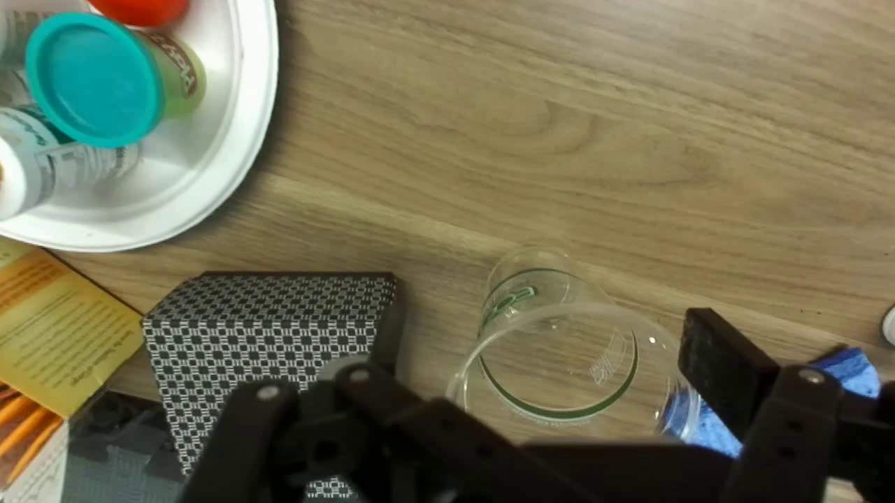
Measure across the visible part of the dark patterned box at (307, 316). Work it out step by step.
True size ≈ 12.7 cm
Endpoints: (160, 390), (393, 275)
Apparent size = √((393 - 160)² + (390 - 275)²) = 260 px
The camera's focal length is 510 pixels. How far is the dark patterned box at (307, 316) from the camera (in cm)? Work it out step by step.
Depth = focal length · true size / apparent size = 510 · 12.7 / 260 = 24.9 cm
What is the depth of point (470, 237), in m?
0.283
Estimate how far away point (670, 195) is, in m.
0.271
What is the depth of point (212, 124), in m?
0.254
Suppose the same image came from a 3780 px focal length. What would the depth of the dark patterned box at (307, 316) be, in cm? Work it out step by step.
Depth = focal length · true size / apparent size = 3780 · 12.7 / 260 = 184.6 cm
